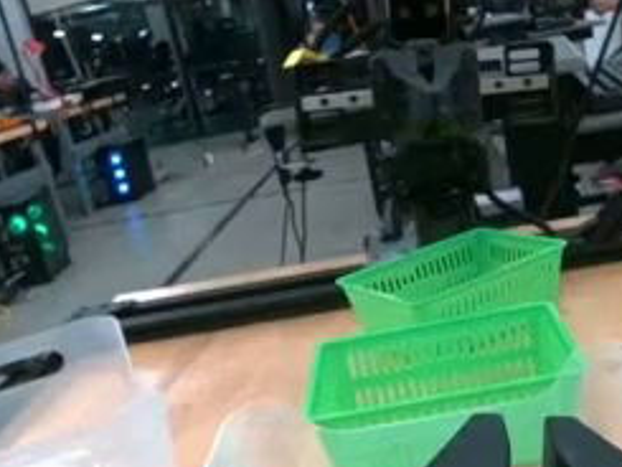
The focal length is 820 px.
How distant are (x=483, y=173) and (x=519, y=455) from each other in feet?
1.151

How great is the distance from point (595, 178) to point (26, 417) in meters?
0.835

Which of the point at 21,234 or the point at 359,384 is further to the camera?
the point at 21,234

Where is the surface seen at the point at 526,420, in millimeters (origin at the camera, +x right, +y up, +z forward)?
(112, -97, 412)

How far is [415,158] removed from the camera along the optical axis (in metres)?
0.712

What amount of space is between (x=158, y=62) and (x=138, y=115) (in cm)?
32.3

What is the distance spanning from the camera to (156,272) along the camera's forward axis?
378.5 centimetres

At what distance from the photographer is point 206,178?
5479 mm

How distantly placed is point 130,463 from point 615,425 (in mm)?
255

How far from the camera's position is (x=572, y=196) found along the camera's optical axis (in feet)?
3.279

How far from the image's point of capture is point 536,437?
0.416 meters

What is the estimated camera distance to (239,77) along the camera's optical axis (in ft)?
16.341

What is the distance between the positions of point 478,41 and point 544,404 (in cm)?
30.9

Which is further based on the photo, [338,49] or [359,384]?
[338,49]

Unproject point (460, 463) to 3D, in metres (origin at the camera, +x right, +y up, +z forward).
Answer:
(0.016, -0.025, 0.087)

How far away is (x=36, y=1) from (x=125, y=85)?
60.1 centimetres

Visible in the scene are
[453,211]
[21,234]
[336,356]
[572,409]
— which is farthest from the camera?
[21,234]

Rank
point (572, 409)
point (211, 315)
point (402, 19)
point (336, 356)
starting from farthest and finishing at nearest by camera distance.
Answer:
point (211, 315) → point (402, 19) → point (336, 356) → point (572, 409)

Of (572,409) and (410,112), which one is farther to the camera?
(410,112)

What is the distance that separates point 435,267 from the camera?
690 mm

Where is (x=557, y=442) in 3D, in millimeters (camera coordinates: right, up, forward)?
(29, -24, 92)

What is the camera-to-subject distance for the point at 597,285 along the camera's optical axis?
675 millimetres

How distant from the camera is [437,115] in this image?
1.780 ft
